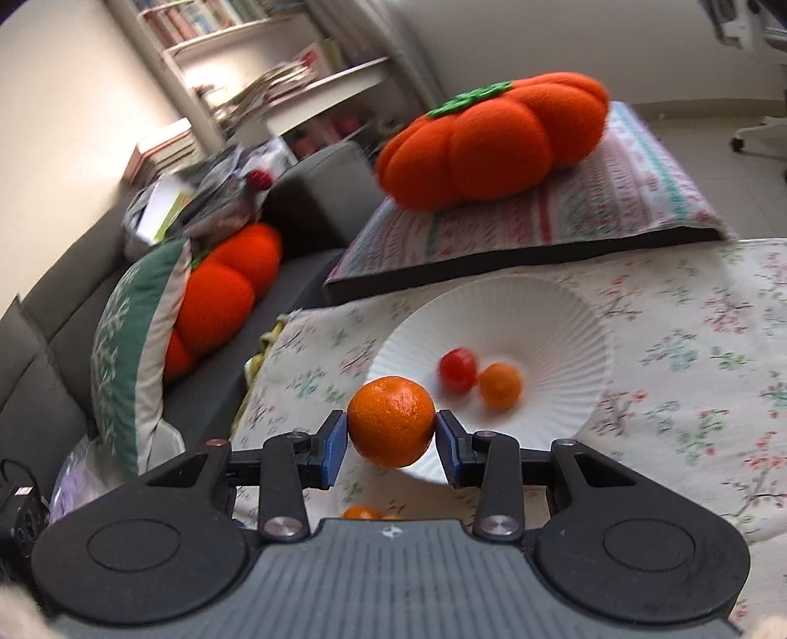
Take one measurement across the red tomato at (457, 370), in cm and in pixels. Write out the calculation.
Actual span ≈ 4.0 cm
Opposite edges: (457, 348), (457, 393)
Span in the image = 393 − 348 = 45 px
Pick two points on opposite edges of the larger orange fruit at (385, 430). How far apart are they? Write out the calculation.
Actual span ≈ 3.5 cm
Opposite edges: (372, 462), (408, 380)
Span in the image = √((408 − 372)² + (462 − 380)²) = 90 px
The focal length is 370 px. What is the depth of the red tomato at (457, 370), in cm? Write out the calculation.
Distance from the camera = focal length × actual span / span in the image = 370 × 4.0 / 45 = 32.9 cm
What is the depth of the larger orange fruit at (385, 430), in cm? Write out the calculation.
Distance from the camera = focal length × actual span / span in the image = 370 × 3.5 / 90 = 14.4 cm
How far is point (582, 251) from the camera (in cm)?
35.6
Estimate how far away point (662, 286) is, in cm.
28.8
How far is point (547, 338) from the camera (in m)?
0.297
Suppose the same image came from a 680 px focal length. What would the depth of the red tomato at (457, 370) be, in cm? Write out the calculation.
Distance from the camera = focal length × actual span / span in the image = 680 × 4.0 / 45 = 60.4 cm
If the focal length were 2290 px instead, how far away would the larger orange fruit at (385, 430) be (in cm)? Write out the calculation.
Distance from the camera = focal length × actual span / span in the image = 2290 × 3.5 / 90 = 89.1 cm
